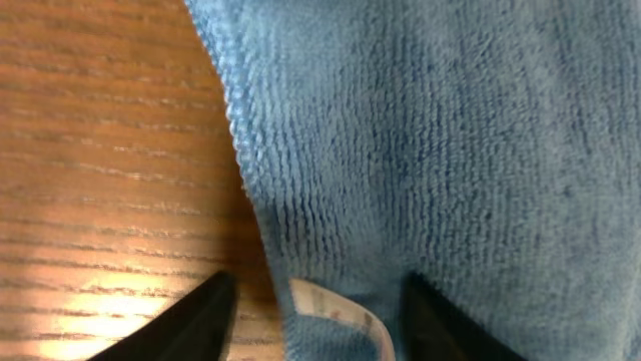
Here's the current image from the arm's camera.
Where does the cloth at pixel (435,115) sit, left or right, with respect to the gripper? right
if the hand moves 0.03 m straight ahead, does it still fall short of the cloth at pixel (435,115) no
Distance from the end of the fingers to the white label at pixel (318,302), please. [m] 0.002 m
